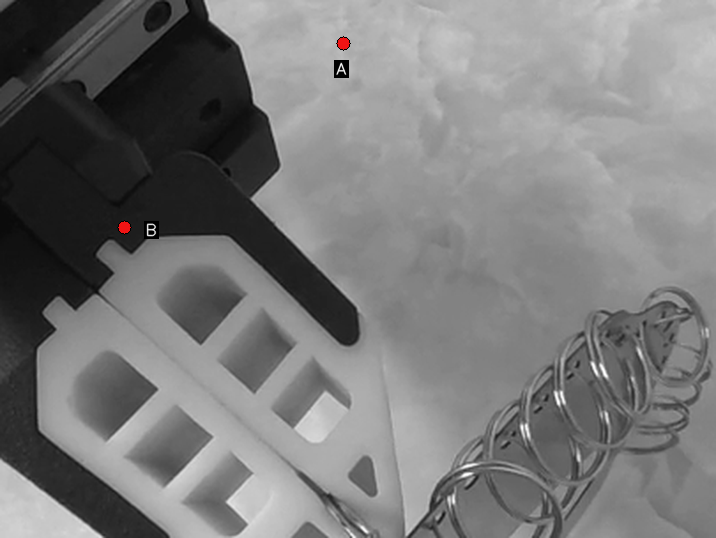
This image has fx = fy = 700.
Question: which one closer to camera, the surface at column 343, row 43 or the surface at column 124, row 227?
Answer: That's the surface at column 124, row 227.

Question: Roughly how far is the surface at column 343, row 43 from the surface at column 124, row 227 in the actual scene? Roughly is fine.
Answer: Roughly 0.33 metres in a straight line.

